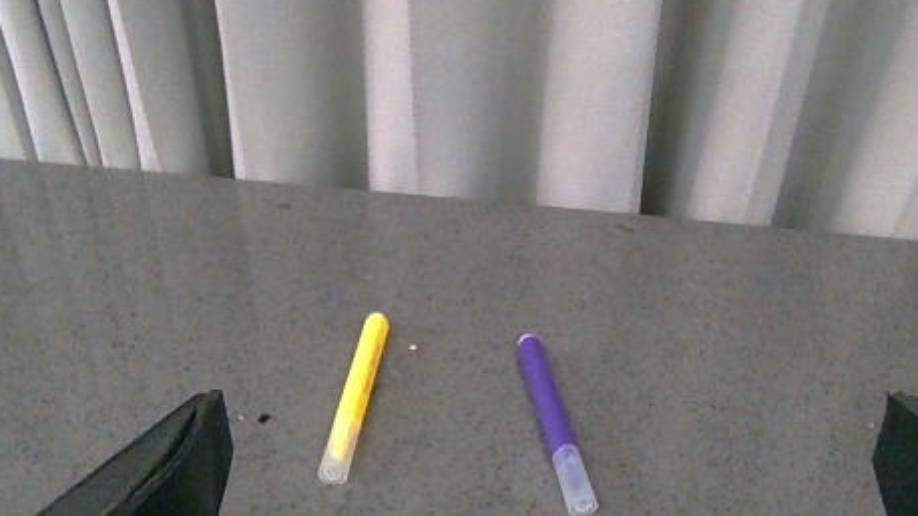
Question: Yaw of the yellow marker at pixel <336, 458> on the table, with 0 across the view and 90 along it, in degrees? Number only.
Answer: 84

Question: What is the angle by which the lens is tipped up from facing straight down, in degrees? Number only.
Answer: 59

